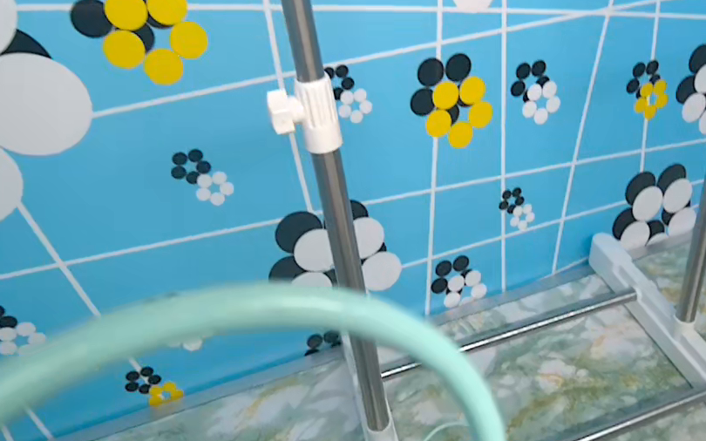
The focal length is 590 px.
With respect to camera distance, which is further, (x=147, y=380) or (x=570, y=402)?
(x=147, y=380)

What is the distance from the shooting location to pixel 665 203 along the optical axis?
0.87 m

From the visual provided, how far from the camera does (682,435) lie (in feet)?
1.97

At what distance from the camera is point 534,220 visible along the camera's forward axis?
81.2 centimetres

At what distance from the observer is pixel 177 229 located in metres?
0.68

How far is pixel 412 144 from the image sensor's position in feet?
2.31

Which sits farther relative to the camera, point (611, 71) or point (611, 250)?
point (611, 250)

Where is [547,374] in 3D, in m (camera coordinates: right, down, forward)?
(0.243, 0.175, 0.692)

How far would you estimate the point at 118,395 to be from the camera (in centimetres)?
76.4

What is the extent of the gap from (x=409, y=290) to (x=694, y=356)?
1.207ft

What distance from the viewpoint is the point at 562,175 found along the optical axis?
0.79 meters

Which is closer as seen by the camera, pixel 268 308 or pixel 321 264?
pixel 268 308

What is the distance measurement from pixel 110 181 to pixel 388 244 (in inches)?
12.76

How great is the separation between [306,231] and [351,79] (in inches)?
7.27

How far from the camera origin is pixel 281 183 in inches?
27.11

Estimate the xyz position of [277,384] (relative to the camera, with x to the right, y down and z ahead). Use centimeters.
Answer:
(-8.3, 18.6, 74.6)

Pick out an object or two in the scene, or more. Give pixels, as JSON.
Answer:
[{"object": "mint-green hanger", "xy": [220, 303]}]

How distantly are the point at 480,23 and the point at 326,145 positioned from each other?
313 millimetres
